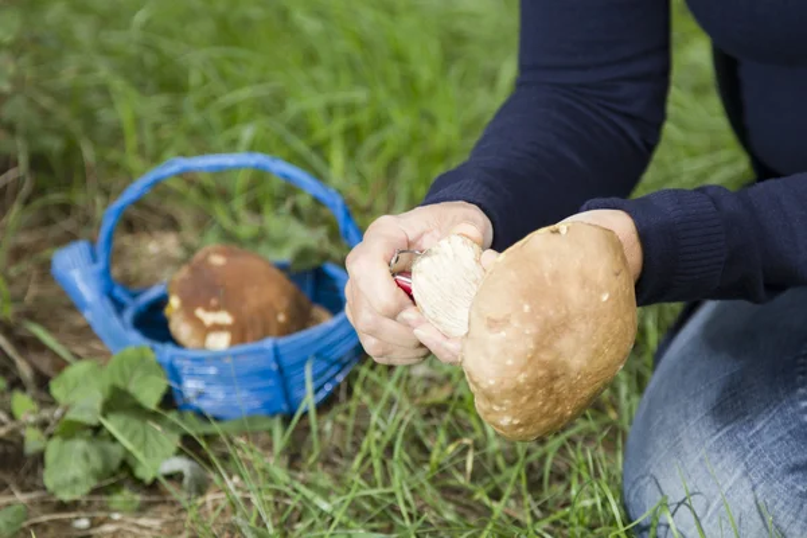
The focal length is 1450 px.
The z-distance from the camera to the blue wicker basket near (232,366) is 1.28 m.
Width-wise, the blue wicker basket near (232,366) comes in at 0.24 m.
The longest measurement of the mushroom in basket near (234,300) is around 0.15 m.
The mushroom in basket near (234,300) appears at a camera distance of 1.32 m.
